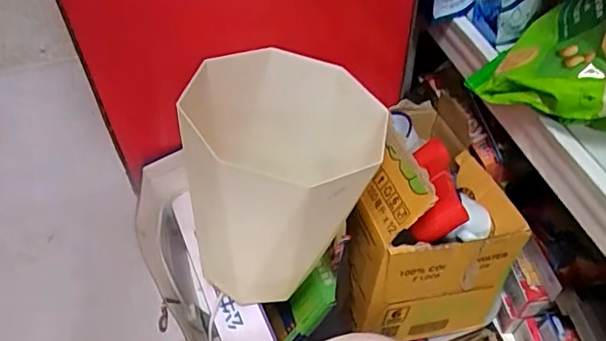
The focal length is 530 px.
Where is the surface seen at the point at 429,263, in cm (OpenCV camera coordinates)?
(14.0, 10.3, 59.2)

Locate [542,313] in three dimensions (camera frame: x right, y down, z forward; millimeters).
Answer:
(325, 194, 724)

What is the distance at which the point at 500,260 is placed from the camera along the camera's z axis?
626mm

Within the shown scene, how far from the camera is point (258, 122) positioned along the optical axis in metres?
0.616

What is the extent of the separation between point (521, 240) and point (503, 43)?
227mm

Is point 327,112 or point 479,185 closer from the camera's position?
point 327,112

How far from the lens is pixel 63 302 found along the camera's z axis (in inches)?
43.50

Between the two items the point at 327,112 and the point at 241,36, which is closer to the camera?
the point at 327,112

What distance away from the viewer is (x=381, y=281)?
59.9 cm

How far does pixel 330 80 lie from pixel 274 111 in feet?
0.244

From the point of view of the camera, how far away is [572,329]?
26.64 inches

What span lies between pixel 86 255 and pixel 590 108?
0.975 meters

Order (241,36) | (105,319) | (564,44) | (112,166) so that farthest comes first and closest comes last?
1. (112,166)
2. (105,319)
3. (241,36)
4. (564,44)

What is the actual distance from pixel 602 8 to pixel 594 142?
0.425ft

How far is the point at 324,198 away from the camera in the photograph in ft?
1.575

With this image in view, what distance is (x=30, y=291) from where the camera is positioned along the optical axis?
3.681ft

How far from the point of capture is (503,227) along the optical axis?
0.628 meters

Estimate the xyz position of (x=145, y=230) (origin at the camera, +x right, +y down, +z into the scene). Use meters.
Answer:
(-0.192, 0.073, 0.652)

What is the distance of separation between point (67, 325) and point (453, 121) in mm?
866

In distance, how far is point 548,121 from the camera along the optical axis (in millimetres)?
551

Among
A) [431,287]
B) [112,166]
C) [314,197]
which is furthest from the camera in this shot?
[112,166]

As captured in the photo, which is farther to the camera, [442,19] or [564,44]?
[442,19]

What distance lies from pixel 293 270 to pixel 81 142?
88.3cm
